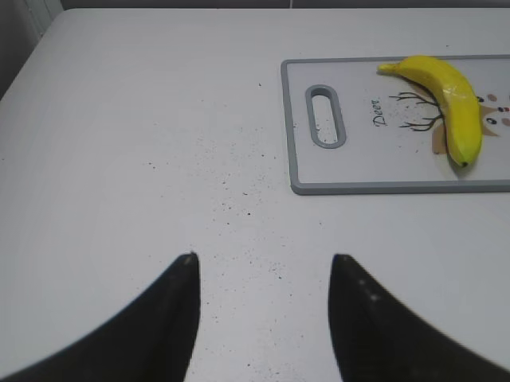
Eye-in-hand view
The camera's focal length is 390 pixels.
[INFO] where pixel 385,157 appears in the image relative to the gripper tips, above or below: above
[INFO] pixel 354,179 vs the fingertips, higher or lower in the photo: higher
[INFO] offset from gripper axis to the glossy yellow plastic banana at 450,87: 0.218 metres to the right, then 0.012 metres up
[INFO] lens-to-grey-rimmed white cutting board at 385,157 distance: 0.430 metres
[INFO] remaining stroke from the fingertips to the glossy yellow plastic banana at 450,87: 0.363 metres
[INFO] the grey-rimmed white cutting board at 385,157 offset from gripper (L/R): 0.136 metres to the right
